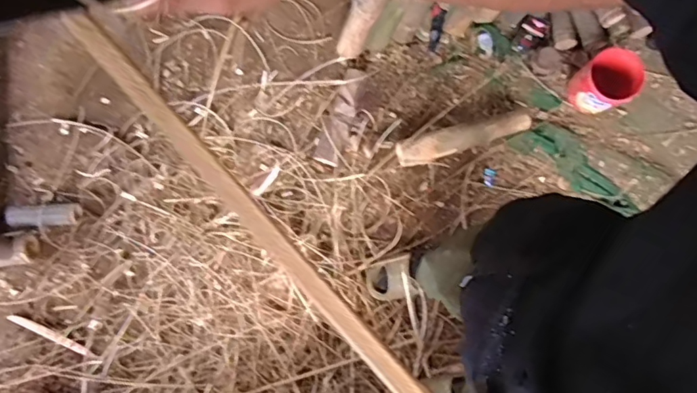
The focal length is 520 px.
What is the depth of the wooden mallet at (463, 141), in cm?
142.8
